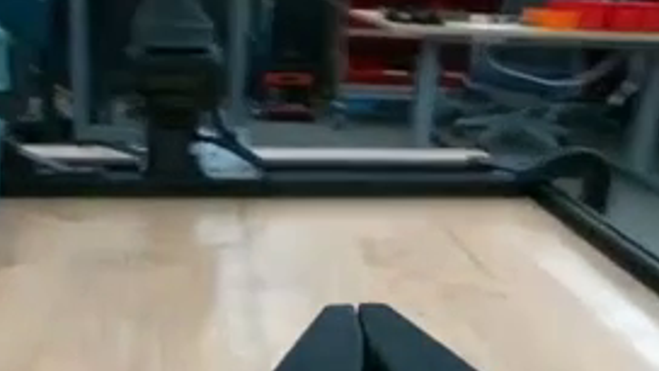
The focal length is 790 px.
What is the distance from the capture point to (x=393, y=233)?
0.67m

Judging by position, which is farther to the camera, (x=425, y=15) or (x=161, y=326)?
(x=425, y=15)

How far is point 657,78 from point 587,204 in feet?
9.97

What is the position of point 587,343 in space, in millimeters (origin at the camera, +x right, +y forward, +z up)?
(162, 505, -100)

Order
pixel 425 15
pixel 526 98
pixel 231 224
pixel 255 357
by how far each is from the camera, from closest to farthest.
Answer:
1. pixel 255 357
2. pixel 231 224
3. pixel 425 15
4. pixel 526 98

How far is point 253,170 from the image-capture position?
0.76 m

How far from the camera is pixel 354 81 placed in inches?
152.48

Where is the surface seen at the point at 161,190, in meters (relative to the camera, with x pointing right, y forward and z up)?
(-0.157, 0.718, -0.005)

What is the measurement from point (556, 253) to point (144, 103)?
1.270 feet

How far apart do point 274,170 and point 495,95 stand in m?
3.23

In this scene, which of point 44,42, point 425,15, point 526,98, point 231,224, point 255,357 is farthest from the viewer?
point 526,98

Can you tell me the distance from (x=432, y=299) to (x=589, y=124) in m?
3.67

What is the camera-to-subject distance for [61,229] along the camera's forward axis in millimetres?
622

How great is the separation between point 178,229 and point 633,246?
0.37 m

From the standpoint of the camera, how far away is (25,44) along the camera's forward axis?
249.0 cm

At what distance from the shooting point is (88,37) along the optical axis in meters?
2.62

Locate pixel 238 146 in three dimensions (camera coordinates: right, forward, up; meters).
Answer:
(-0.091, 0.776, 0.038)

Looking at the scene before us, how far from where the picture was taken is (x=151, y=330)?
47.7cm

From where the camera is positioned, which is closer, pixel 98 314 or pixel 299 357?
pixel 299 357

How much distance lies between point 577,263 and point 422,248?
12.2 centimetres

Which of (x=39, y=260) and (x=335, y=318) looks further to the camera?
(x=39, y=260)

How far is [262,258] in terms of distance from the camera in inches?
23.57

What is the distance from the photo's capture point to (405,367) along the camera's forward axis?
8.4cm
